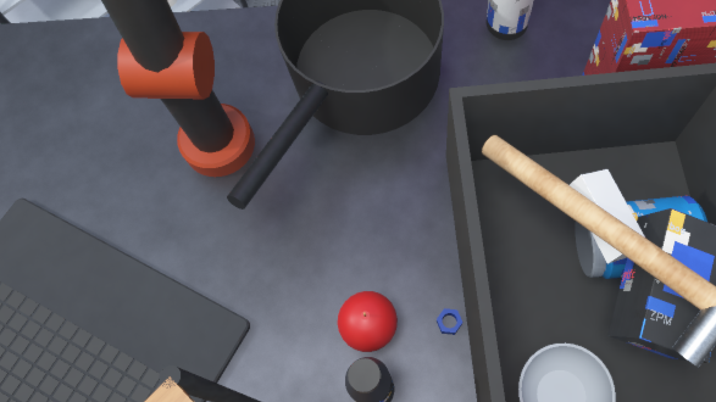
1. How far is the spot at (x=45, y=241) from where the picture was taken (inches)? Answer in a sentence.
The spot at (x=45, y=241) sits about 34.2 inches away.
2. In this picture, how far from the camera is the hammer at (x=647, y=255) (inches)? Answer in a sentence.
It's roughly 24.8 inches from the lens.
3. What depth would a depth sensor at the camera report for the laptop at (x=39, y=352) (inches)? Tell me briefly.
About 32.3 inches.
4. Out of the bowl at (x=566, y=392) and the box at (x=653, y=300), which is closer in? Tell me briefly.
The box, by the look of it.
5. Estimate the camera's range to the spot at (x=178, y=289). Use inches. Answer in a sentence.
It's about 32.8 inches away.
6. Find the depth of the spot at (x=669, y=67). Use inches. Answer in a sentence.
It's 27.5 inches away.
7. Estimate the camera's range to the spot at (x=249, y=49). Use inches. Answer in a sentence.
The spot at (x=249, y=49) sits about 37.6 inches away.
